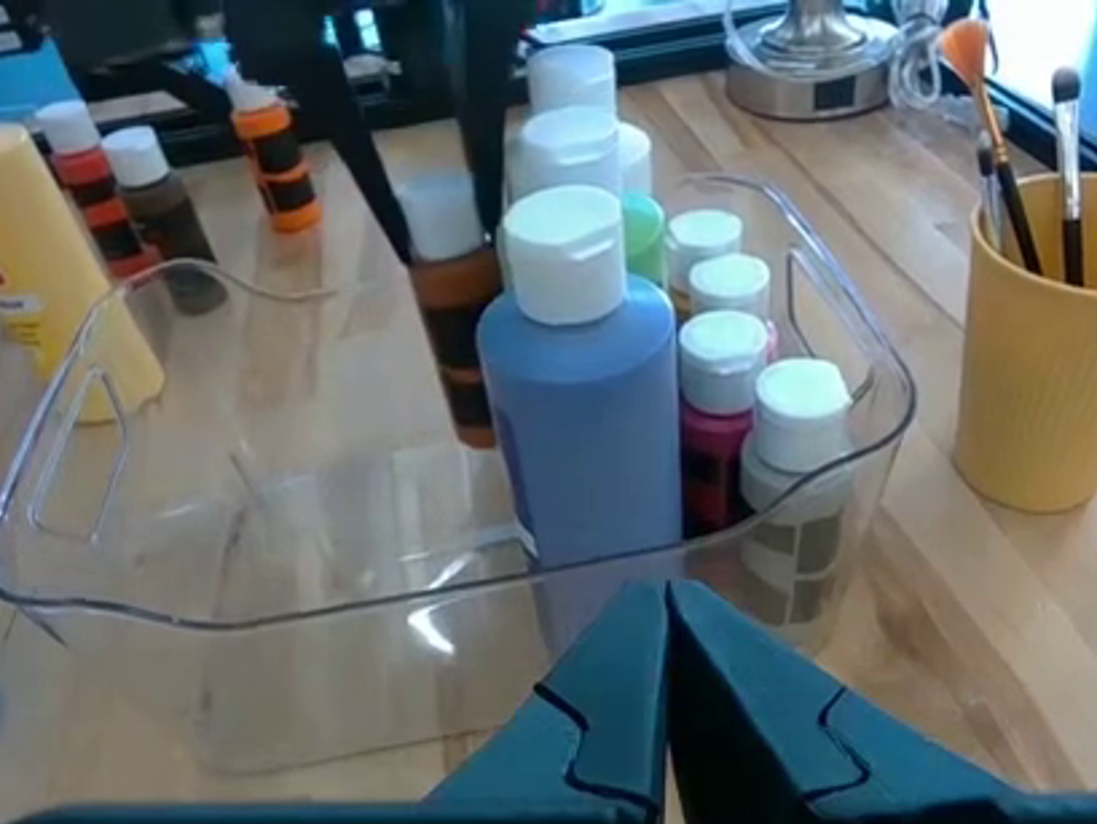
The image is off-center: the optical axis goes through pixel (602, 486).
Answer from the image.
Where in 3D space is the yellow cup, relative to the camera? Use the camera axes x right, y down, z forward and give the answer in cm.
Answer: (15.2, -3.9, 27.7)
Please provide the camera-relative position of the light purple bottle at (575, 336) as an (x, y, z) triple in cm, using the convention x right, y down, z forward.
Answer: (-0.5, -3.2, 20.6)
